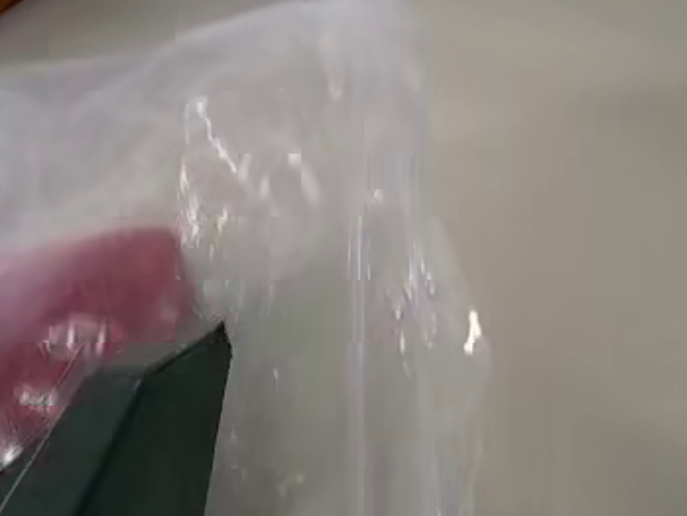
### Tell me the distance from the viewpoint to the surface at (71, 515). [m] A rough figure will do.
0.06 m

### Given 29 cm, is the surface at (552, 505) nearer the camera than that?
yes

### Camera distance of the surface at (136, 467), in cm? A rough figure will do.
7 cm

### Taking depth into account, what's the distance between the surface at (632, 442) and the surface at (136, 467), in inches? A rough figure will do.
4 in

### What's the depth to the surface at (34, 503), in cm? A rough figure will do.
6 cm

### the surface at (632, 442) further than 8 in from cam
no

